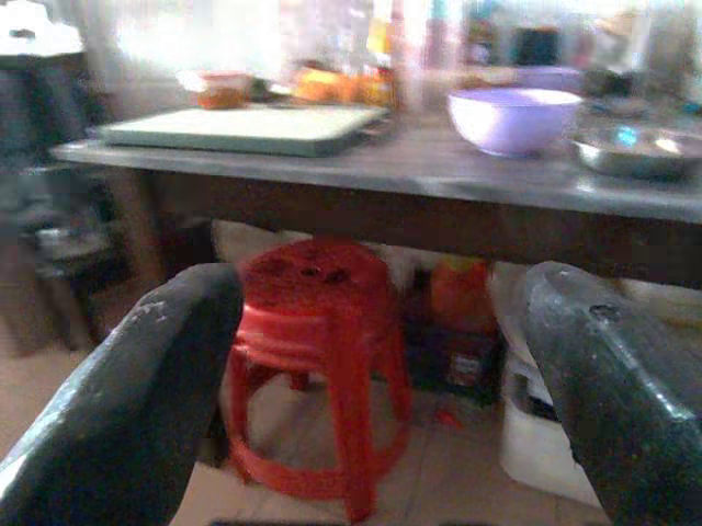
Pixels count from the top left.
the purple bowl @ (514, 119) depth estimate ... 47.4 cm
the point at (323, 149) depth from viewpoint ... 51.9 cm
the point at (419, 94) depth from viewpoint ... 75.0 cm
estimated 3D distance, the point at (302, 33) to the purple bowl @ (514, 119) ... 57.5 cm
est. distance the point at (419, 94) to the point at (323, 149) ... 31.2 cm
